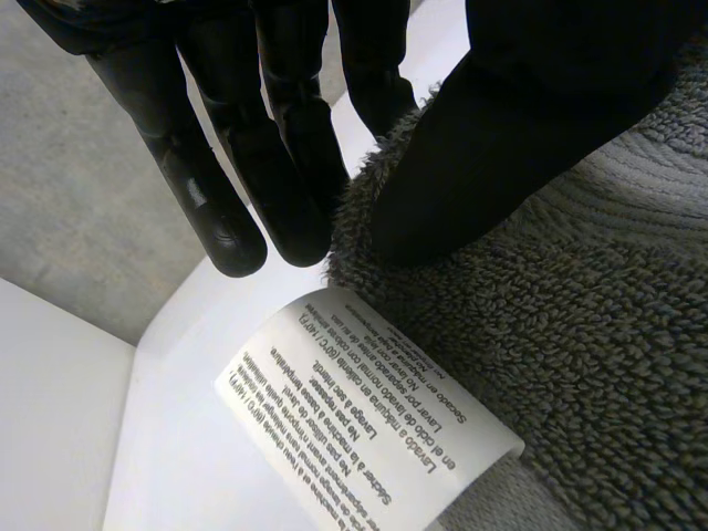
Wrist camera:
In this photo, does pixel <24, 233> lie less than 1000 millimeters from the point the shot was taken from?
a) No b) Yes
b)
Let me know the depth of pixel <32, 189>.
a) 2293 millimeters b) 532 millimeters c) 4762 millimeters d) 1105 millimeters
b)
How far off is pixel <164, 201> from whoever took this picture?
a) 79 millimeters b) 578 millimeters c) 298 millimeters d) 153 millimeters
b)
